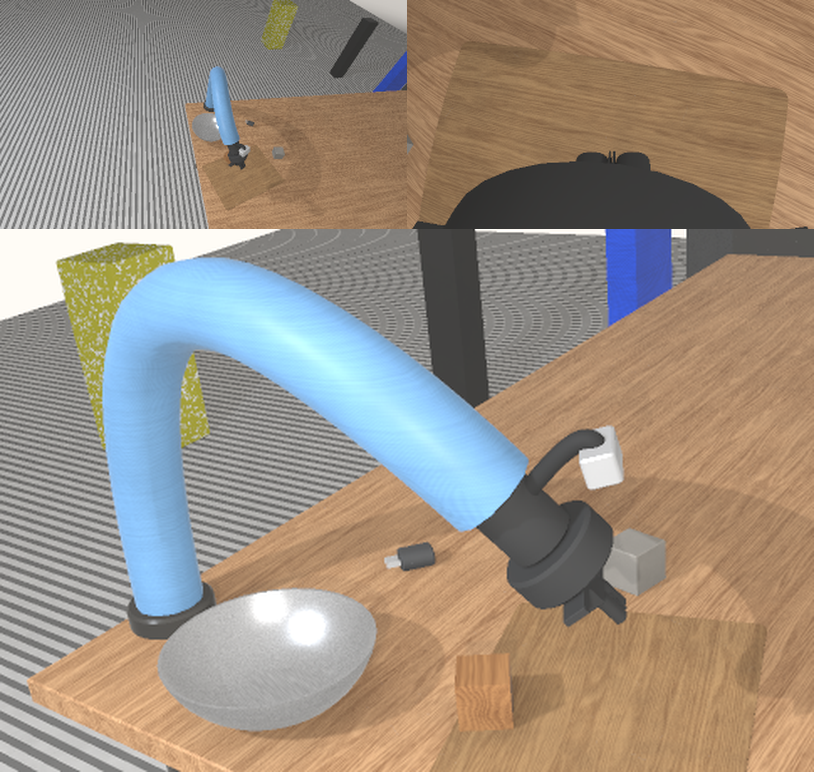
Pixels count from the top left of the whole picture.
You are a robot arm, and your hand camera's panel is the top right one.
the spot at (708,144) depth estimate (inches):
9.6
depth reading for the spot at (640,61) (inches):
10.7
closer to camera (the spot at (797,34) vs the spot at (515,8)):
spot at (797,34)
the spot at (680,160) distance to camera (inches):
9.7
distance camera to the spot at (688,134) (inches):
9.8
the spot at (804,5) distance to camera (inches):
9.8
